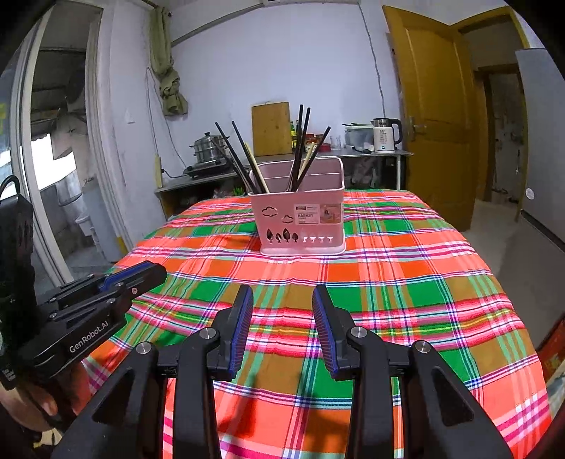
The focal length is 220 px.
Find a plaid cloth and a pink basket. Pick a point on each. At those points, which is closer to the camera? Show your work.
Plaid cloth: pixel (409, 278), depth ≈ 25.6 cm
Pink basket: pixel (303, 222), depth ≈ 33.4 cm
Depths: 25.6 < 33.4
Closer to the camera: plaid cloth
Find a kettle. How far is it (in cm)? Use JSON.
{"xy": [383, 132], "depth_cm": 117.6}
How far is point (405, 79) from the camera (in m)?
1.050
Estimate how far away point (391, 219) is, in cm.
40.2
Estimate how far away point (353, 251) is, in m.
0.341
